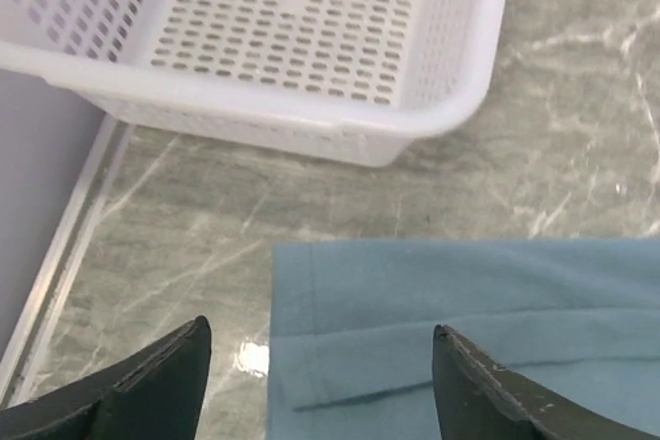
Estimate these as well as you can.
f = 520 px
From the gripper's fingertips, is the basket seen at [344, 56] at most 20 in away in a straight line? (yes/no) yes
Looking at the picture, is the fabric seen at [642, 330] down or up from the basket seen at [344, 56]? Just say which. down
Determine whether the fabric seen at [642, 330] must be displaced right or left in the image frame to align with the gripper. left
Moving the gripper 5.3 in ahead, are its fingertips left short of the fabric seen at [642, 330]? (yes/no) no
